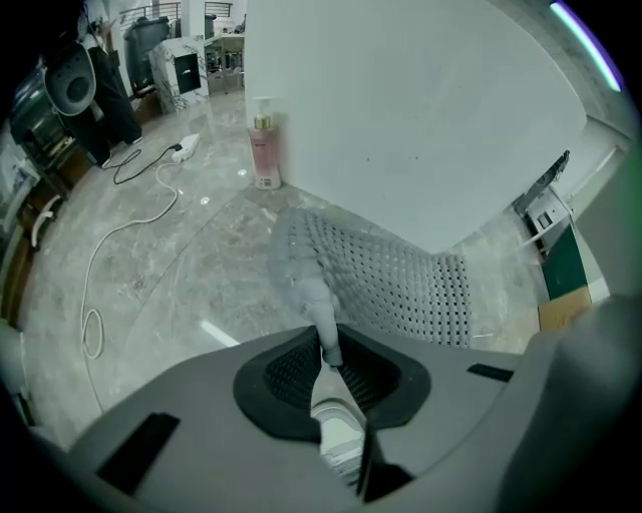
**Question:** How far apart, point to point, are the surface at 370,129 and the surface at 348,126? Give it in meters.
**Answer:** 0.05 m.

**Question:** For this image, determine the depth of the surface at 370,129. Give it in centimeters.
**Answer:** 25 cm.

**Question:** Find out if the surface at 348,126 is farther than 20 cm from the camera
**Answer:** Yes.

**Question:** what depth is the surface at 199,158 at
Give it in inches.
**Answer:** 19 in.

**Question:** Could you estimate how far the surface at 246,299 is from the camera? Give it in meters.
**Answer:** 0.29 m.

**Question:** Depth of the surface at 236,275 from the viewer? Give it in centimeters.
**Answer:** 31 cm.

